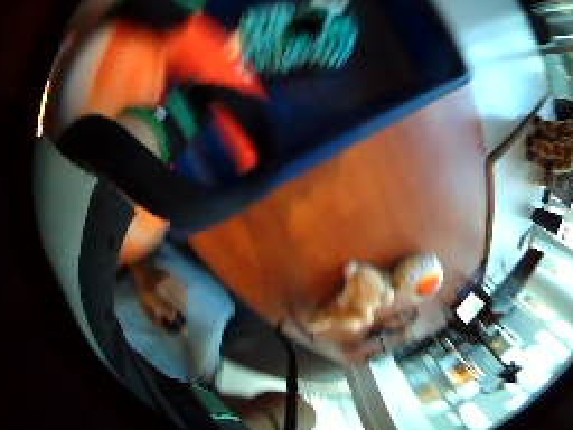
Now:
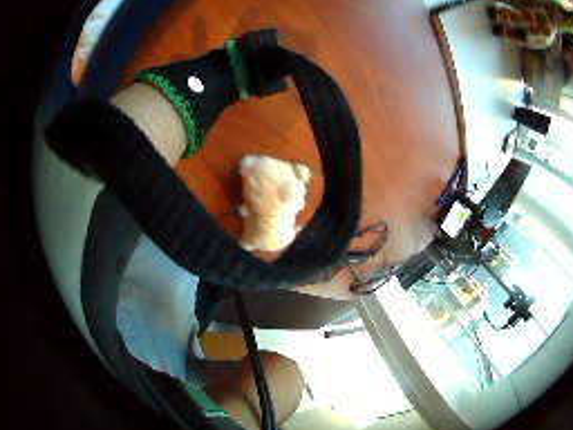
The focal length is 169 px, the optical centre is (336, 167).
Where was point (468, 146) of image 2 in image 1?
[491, 250]
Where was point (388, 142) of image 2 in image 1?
[438, 255]
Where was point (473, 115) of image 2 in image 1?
[499, 229]
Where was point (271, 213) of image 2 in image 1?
[368, 306]
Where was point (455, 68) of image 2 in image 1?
[494, 201]
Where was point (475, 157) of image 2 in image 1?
[494, 258]
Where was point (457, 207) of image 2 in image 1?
[473, 297]
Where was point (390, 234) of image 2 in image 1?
[418, 316]
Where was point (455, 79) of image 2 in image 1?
[492, 208]
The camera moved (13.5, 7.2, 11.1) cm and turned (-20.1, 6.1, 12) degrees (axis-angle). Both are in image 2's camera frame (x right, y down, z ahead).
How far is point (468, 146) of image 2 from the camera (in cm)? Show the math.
Match in image 1: (491, 250)
Lens distortion: too large to triangulate
Depth by eye ≈ 37.2 cm
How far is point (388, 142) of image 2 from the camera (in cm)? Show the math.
Match in image 1: (438, 255)
Lens distortion: too large to triangulate
Depth by eye ≈ 28.3 cm
